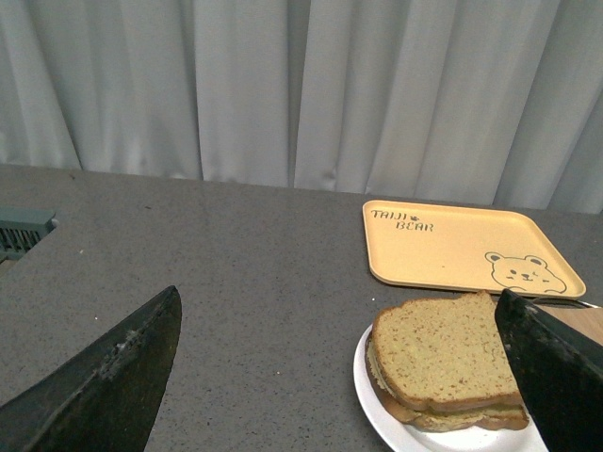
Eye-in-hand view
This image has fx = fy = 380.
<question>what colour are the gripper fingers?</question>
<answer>The gripper fingers are black.</answer>
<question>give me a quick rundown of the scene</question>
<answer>A dark grey tabletop sits in front of a pale curtain, with a sandwich on a white plate at the lower right and a cutting board with a bear drawing behind it. A greenish-grey slotted object is partly visible at the left edge. Two black gripper fingers reach in from the lower corners.</answer>
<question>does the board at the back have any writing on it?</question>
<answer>Yes, it has lettering near its top edge.</answer>
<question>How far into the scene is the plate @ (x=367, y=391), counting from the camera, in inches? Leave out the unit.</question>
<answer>14</answer>
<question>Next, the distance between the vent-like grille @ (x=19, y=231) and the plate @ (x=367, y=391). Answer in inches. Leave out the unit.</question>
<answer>24</answer>
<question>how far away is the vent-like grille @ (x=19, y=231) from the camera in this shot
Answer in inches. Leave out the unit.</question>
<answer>25</answer>
